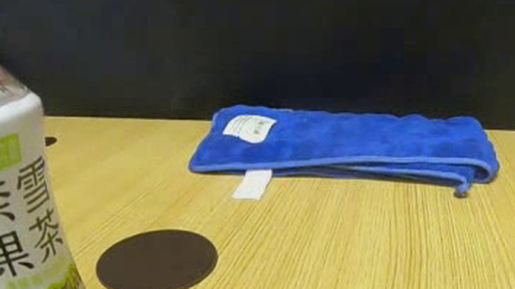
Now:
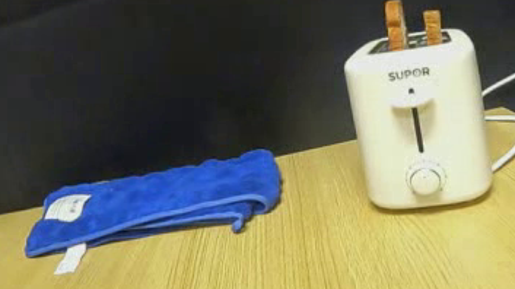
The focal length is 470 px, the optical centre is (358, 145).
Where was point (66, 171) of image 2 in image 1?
[247, 93]
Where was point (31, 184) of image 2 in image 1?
[201, 96]
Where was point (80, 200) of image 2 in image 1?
[265, 123]
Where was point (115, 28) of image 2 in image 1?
out of view
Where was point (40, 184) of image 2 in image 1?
[212, 98]
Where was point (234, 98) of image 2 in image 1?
[461, 60]
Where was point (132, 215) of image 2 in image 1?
[336, 151]
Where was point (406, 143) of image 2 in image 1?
out of view
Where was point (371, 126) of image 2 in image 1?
out of view
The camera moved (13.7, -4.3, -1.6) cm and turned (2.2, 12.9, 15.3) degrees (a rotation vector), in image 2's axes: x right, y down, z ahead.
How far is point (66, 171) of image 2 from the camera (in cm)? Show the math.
In image 1: (247, 93)
Lens distortion: too large to triangulate
Estimated depth ≈ 63.4 cm
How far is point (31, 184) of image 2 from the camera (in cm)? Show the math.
In image 1: (201, 96)
Lens distortion: too large to triangulate
Estimated depth ≈ 62.8 cm
